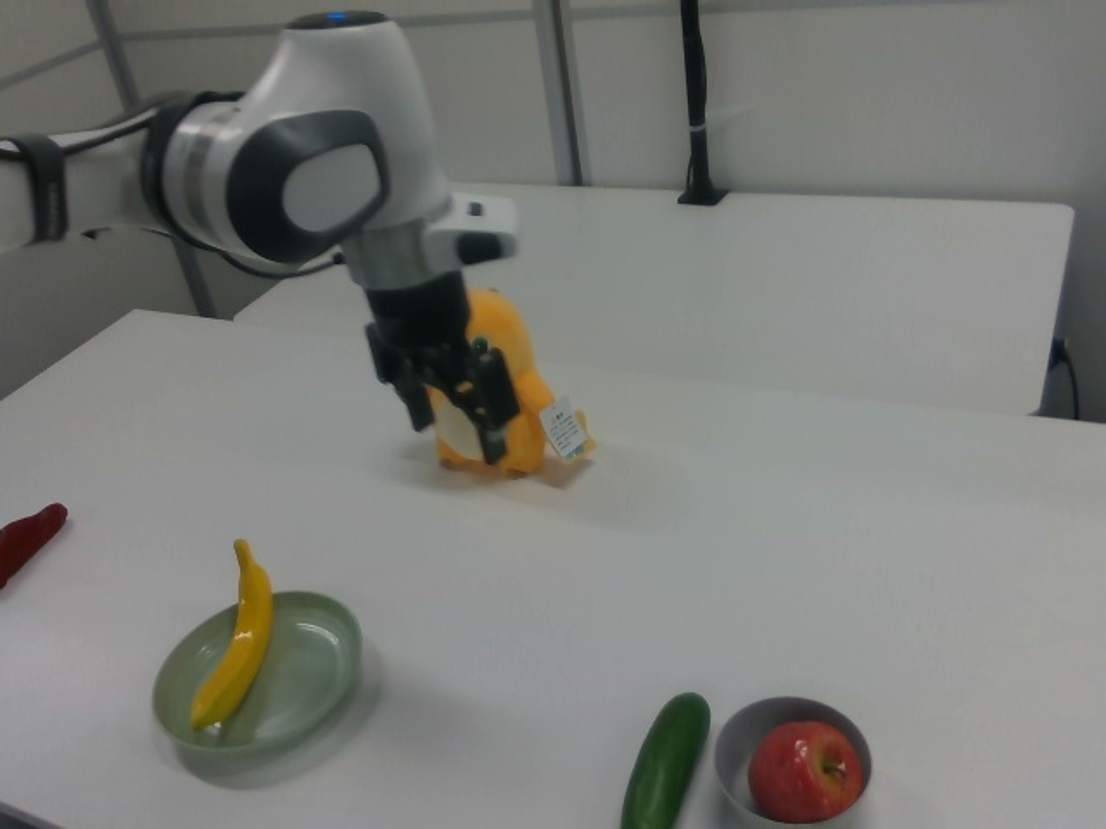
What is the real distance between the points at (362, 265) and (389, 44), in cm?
15.1
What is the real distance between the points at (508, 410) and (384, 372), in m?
0.134
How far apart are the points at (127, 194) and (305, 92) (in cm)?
14.2
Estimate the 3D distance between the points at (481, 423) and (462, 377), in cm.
3.9
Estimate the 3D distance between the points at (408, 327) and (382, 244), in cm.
7.1
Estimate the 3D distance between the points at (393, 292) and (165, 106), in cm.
19.5
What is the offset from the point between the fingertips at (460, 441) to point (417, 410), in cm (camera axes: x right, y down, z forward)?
-3.8, -2.6, 1.4
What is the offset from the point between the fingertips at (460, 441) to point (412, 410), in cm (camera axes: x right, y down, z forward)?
-4.2, -2.6, 1.0
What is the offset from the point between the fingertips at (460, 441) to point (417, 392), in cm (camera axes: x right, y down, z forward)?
-3.7, -4.0, 0.8
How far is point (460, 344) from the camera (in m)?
0.789
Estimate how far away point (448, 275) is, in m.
0.770
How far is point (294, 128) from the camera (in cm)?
63.1
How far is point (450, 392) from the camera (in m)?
0.804
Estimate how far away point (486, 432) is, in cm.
82.0
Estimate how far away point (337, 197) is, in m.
0.650
